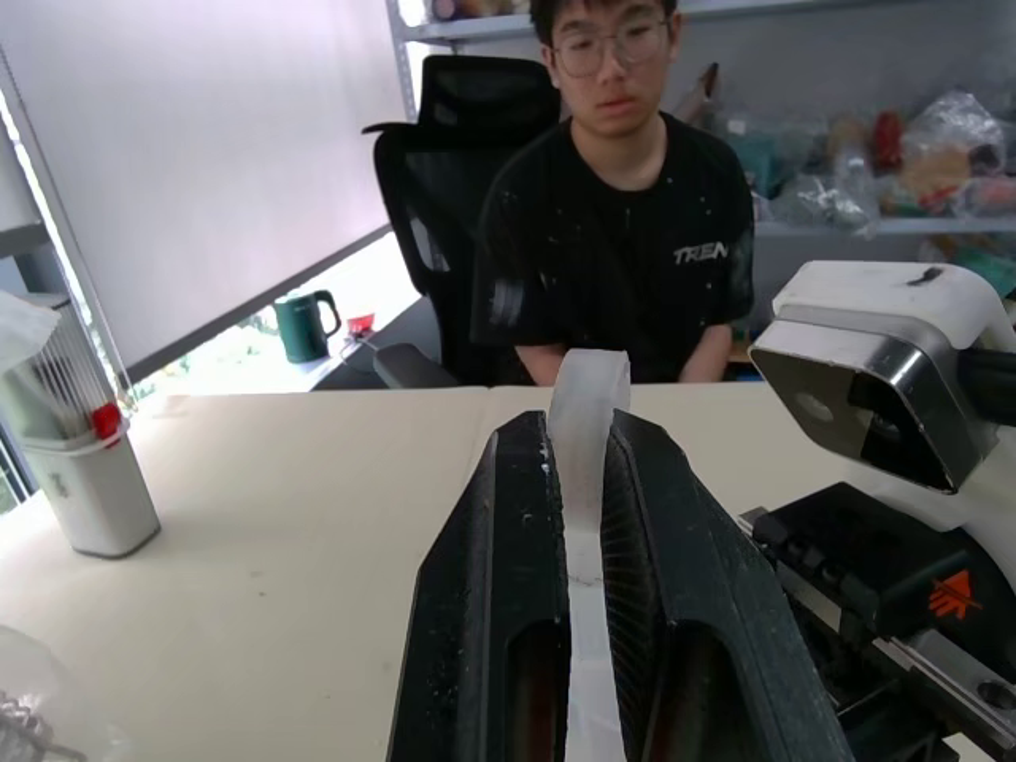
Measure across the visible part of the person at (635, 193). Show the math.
Actual span ≈ 41.0 cm
Edges: (488, 193), (750, 193)
Apparent span = 750 - 488 = 262 px
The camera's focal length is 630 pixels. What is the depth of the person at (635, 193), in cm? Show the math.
Depth = focal length × actual span / apparent span = 630 × 41.0 / 262 = 98.6 cm
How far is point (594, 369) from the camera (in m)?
0.10
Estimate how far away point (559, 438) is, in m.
0.10
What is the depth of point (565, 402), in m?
0.10
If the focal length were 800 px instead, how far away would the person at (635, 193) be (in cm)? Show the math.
Depth = focal length × actual span / apparent span = 800 × 41.0 / 262 = 125.2 cm
